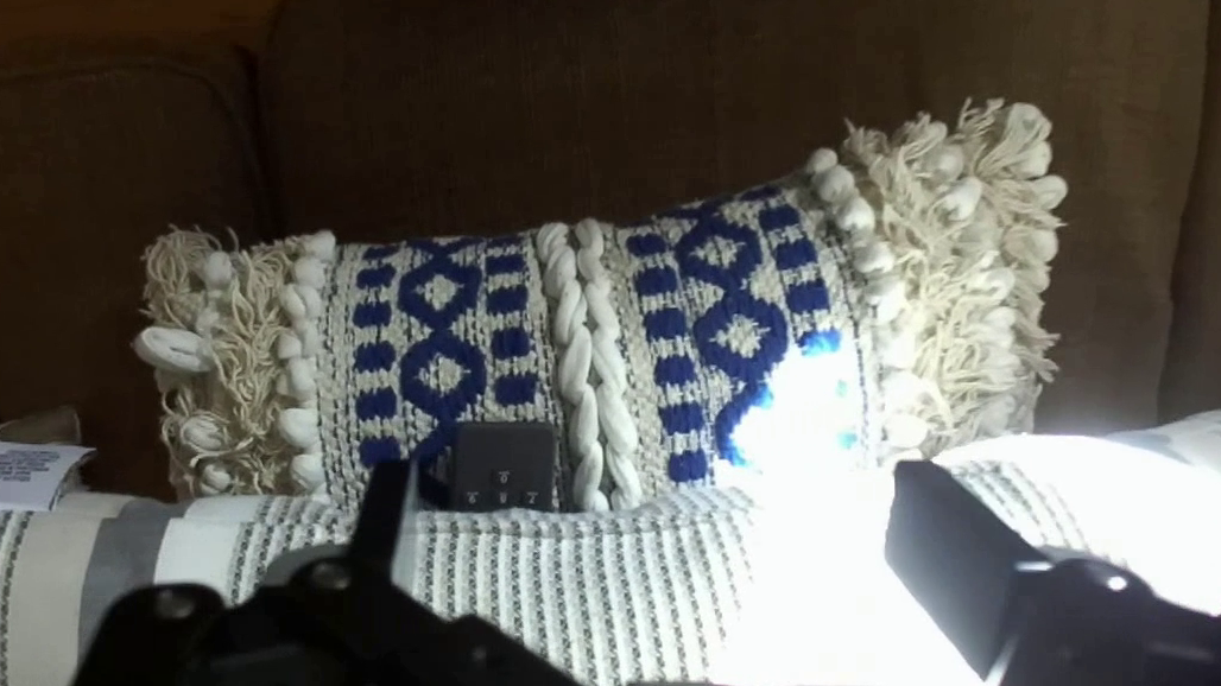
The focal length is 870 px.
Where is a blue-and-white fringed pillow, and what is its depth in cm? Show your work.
Pixel: (790, 326)
Edges: (164, 407), (1047, 266)
Apparent size = sqrt((1047 - 164)^2 + (407 - 266)^2) = 894 px
True size ≈ 43.8 cm
Depth = focal length * true size / apparent size = 870 * 43.8 / 894 = 42.6 cm
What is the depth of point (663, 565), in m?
0.291
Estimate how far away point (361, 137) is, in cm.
50.4
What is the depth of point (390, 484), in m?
0.143
